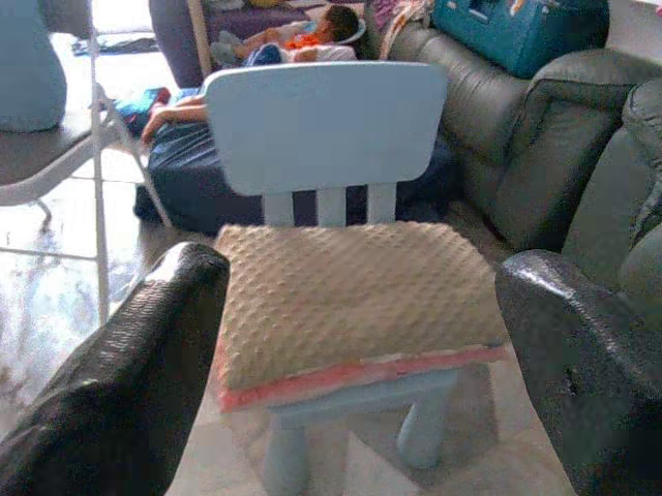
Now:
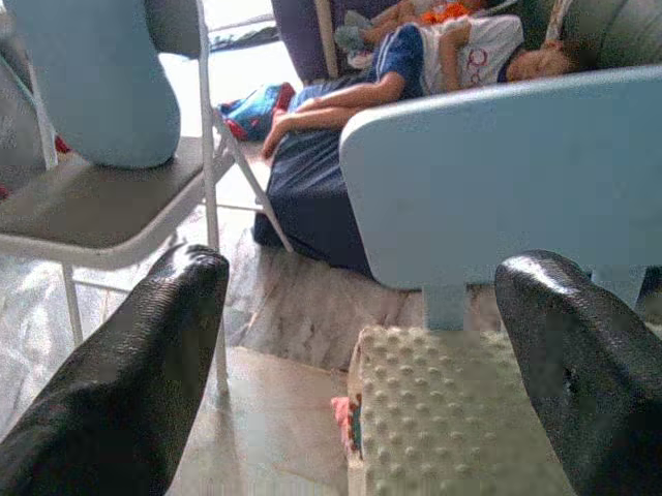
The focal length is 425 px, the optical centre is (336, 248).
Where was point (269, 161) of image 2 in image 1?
[149, 145]
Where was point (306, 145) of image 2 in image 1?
[183, 132]
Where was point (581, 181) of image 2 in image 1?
[350, 121]
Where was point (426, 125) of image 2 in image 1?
[257, 79]
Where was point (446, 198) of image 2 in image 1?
[272, 128]
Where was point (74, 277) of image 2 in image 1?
out of view
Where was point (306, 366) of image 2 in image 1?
hidden
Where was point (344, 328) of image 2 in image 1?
hidden
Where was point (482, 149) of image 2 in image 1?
[291, 97]
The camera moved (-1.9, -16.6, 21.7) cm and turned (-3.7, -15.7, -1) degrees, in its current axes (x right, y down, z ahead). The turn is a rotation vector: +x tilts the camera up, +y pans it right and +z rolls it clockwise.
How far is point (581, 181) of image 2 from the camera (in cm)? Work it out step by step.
Match in image 1: (350, 121)
Lens distortion: small
Without the rotation = (350, 121) rotated by (3.7, 15.7, 1) degrees = (475, 84)
Disparity in x = 475 − 581 = -106 px
Pixels from centre = 475 − 336 = 139 px
Depth = (focal length × move right − pixels from centre × move ahead) / disparity = (425 × (-1.9) − 139 × 21.7) / (-106) = (-807.5 − 3016.3) / (-106) = -3823.8 / (-106) = 36.1 cm
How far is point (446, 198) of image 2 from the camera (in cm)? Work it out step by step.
Match in image 1: (272, 128)
Lens distortion: small
Without the rotation = (272, 128) rotated by (3.7, 15.7, 1) degrees = (392, 98)
Disparity in y = 98 − 198 = -100 px
Pixels from centre = 98 − 248 = -150 px
Depth = (focal length × move down − pixels from centre × move ahead) / disparity = (425 × (-16.6) − (-150) × 21.7) / (-100) = (-7055 − (-3255)) / (-100) = -3800 / (-100) = 38.0 cm
